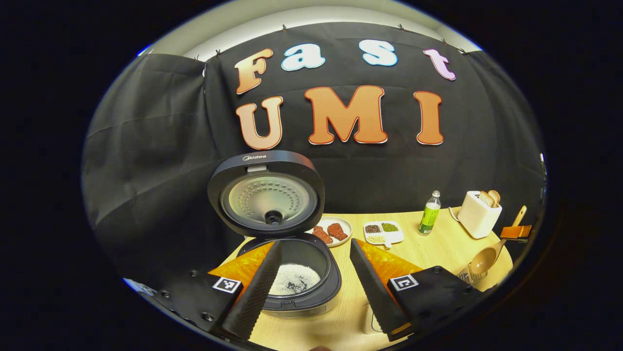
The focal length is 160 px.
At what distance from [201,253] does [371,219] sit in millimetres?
1046

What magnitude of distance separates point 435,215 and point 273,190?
58.8 centimetres

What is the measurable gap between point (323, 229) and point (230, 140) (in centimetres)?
84.2

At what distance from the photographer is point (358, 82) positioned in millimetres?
563

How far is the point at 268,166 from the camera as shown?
0.23 meters

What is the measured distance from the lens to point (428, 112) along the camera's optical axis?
48.7cm

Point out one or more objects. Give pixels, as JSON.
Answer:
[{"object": "wooden spoon", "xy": [484, 258]}, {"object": "chopstick holder", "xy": [468, 275]}, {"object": "rice cooker", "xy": [297, 293]}]

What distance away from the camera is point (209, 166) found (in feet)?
2.75

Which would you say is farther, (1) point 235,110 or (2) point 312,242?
(1) point 235,110

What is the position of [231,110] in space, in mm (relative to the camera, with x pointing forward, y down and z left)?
(842, -500, 520)

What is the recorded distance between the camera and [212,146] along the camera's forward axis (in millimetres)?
882

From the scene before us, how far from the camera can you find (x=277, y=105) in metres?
0.72

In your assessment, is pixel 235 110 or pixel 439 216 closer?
pixel 439 216

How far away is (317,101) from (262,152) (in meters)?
0.56

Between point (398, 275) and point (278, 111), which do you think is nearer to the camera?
point (398, 275)

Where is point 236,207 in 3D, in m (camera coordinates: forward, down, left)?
(0.309, 0.075, 0.165)

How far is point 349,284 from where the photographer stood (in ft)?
1.12

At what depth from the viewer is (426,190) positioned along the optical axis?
59.6 cm
